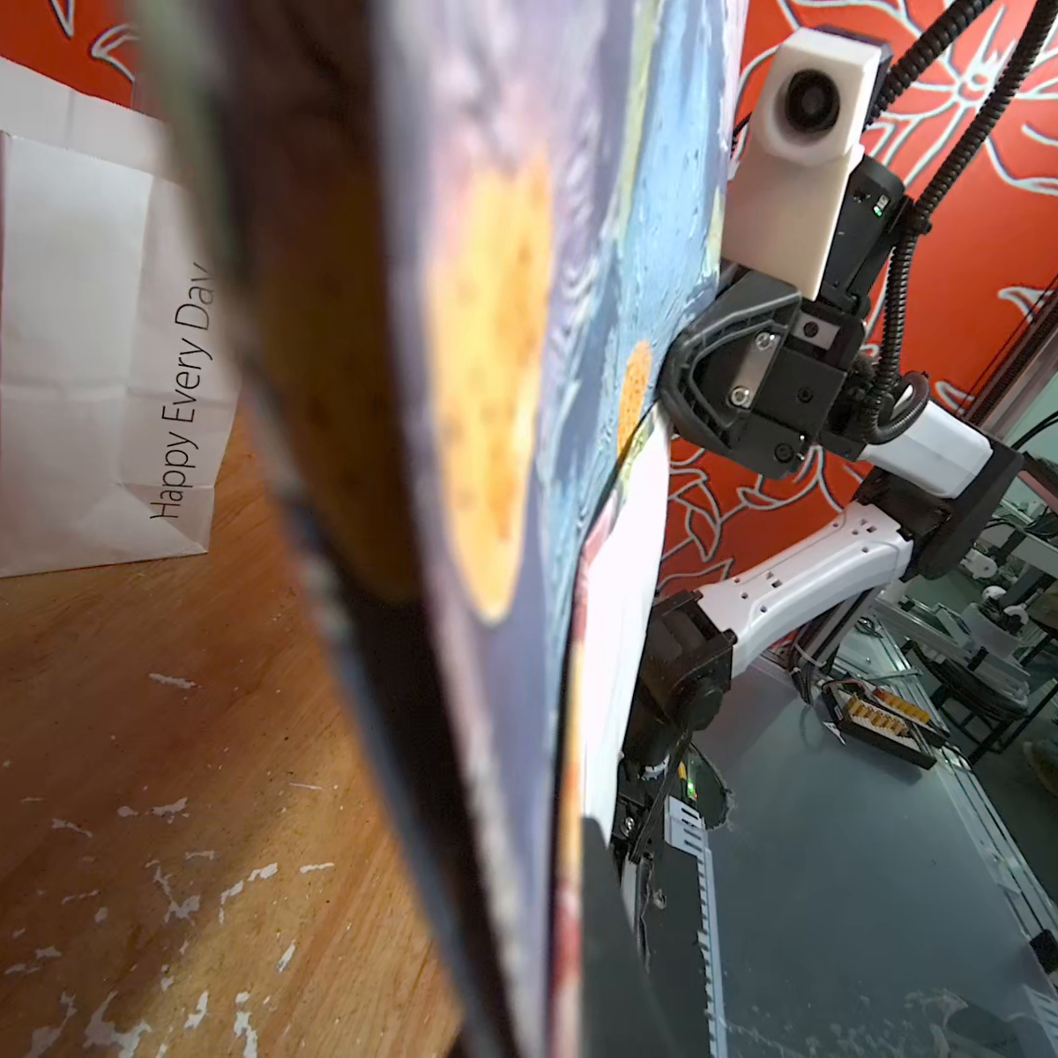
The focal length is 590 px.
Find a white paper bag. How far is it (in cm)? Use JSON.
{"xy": [79, 365], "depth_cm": 37.0}
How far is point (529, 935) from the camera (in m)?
0.07
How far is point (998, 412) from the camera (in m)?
0.67
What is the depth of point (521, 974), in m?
0.07
